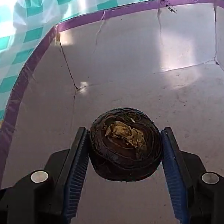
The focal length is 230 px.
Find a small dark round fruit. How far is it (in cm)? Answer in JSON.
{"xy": [125, 147], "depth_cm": 10.5}
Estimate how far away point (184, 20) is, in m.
0.326
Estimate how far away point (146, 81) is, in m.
0.354
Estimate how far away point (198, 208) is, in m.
0.066
